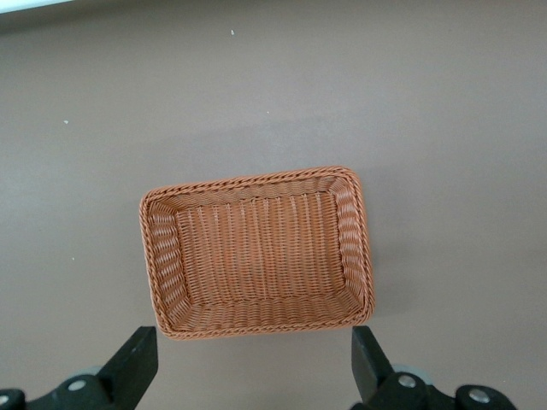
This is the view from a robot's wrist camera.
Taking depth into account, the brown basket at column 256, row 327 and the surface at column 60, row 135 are 467 millimeters apart.
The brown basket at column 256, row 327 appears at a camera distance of 497 millimeters.
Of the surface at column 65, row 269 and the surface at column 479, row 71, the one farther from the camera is the surface at column 65, row 269.
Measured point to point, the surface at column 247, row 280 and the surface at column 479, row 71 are 497 millimeters apart.
